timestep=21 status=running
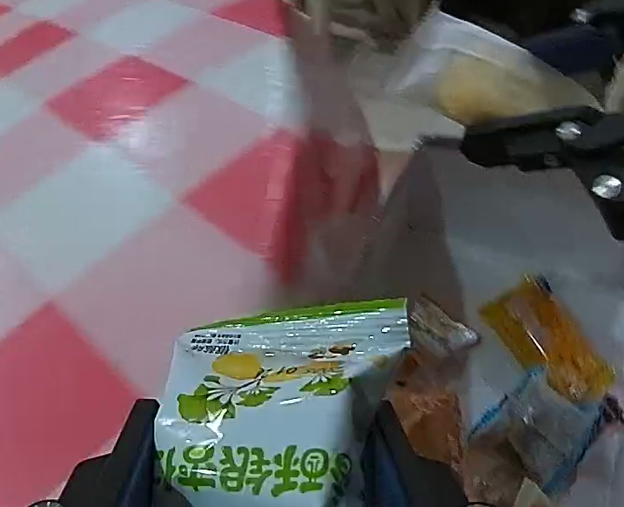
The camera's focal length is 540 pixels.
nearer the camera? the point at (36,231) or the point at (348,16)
It looks like the point at (36,231) is nearer.
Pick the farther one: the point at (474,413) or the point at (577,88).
The point at (474,413) sits farther back.
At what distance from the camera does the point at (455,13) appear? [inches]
Its depth is about 74.2 inches.
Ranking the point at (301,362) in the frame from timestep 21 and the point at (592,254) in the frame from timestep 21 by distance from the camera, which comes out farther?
The point at (592,254) in the frame from timestep 21.
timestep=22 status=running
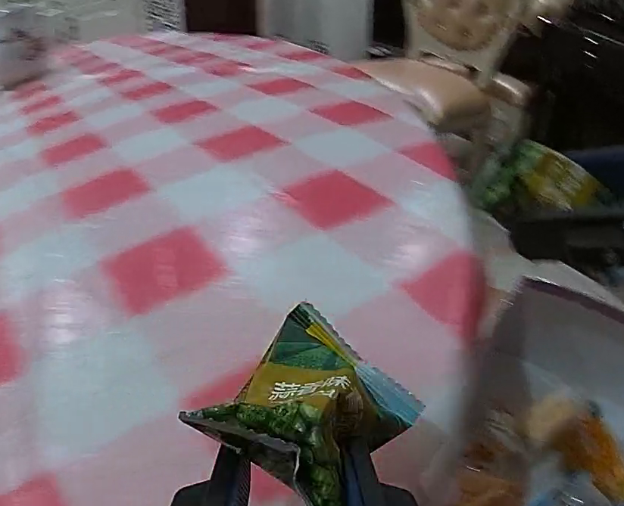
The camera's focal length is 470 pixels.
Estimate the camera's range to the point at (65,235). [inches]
10.4 inches or so.
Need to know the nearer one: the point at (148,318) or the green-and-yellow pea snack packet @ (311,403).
It looks like the green-and-yellow pea snack packet @ (311,403) is nearer.
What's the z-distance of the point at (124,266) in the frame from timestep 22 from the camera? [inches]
Estimated at 9.4 inches.
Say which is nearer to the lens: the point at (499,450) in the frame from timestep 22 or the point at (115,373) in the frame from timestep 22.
Going with the point at (115,373) in the frame from timestep 22.
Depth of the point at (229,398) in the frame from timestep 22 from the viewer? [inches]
Maybe 6.8 inches.
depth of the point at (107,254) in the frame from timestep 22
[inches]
9.7 inches from the camera.
